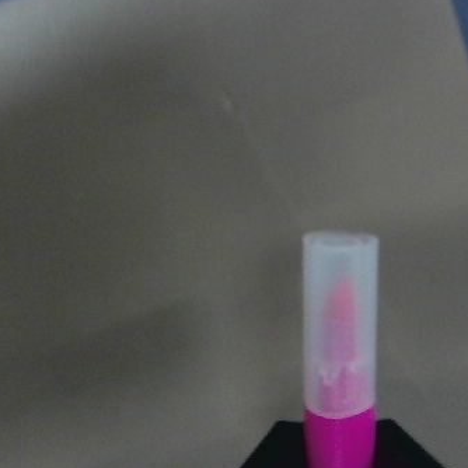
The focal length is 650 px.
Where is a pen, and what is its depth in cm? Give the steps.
Pixel: (339, 258)
Edge pixels: (304, 391), (374, 392)
Apparent size = sqrt((374 - 304)^2 + (392 - 391)^2) = 70 px
Actual size ≈ 1.4 cm
Depth = focal length * actual size / apparent size = 650 * 1.4 / 70 = 13.0 cm
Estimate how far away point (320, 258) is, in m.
0.133
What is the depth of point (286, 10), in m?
0.182
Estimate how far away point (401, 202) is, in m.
0.193
